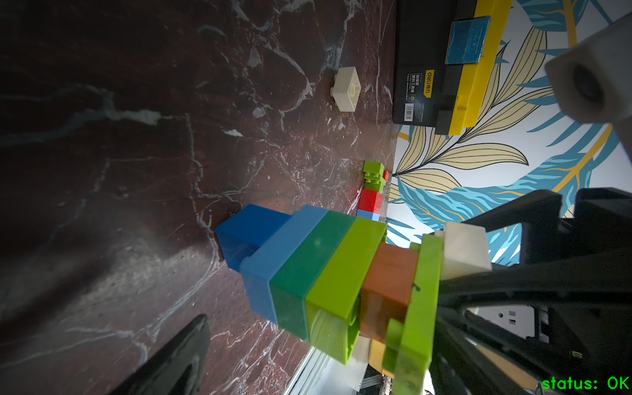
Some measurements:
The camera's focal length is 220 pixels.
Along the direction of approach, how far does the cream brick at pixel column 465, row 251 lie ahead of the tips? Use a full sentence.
The gripper's remaining advance to be level with the cream brick at pixel column 465, row 251 is 1.1 inches.

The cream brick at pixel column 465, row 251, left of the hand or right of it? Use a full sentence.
Relative to the gripper, the cream brick at pixel column 465, row 251 is on the right.

